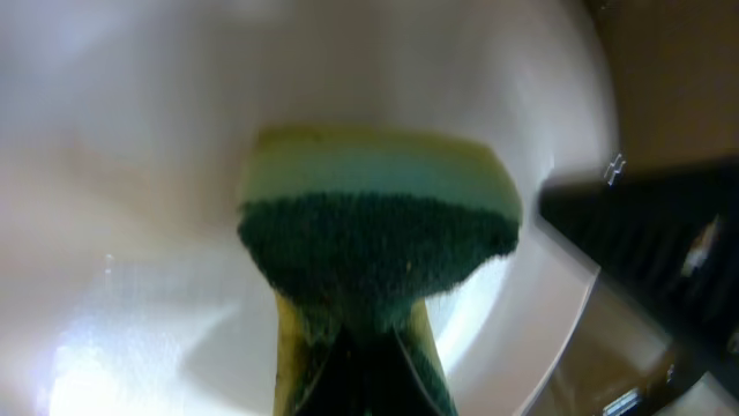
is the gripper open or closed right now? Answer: it looks closed around the sponge.
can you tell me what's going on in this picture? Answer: a blurry close-up of a yellow and green sponge pinched by a dark gripper over a round white dish, with another dark object off to the right.
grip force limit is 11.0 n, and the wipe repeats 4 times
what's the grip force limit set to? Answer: 11.0 n
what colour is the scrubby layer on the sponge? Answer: dark green
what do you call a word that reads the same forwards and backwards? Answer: a palindrome
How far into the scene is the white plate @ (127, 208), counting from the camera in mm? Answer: 85 millimetres.
